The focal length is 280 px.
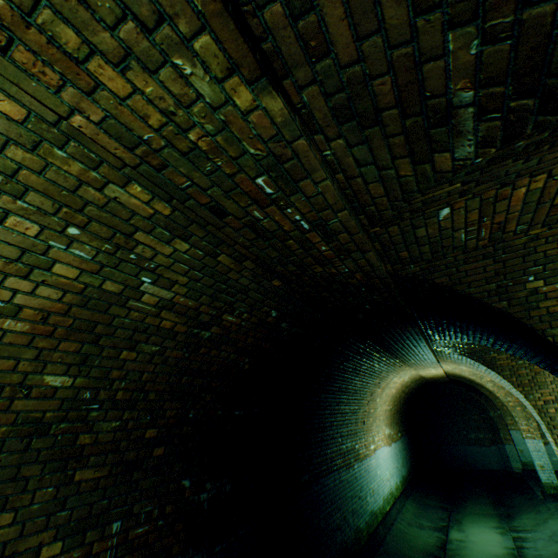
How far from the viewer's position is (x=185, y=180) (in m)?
1.50

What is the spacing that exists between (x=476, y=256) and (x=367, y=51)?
2334mm

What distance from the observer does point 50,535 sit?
2094 mm

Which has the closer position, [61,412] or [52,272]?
[52,272]

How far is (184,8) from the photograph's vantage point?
0.88 m

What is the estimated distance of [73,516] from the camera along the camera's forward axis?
7.32 feet

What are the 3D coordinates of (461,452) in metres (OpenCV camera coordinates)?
(9.73, 9.22, 14.86)

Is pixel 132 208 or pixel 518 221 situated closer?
pixel 132 208

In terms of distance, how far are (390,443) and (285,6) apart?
13577 mm

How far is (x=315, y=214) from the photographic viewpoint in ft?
5.97

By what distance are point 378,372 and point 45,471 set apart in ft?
25.7

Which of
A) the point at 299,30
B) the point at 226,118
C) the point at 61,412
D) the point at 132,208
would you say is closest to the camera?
the point at 299,30

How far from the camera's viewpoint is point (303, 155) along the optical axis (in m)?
1.41

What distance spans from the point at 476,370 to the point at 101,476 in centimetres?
949

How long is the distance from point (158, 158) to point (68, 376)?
72.9 inches

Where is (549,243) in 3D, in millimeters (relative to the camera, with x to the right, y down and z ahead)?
(2407, -314, 2480)

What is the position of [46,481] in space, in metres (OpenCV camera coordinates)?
(-1.76, 1.54, 2.11)

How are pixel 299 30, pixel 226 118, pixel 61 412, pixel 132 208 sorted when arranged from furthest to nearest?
pixel 61 412
pixel 132 208
pixel 226 118
pixel 299 30

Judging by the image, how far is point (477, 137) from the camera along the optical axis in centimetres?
123

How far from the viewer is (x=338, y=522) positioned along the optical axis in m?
5.99

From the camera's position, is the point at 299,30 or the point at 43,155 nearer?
the point at 299,30

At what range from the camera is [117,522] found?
2490 mm

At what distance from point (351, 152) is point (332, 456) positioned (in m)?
7.02
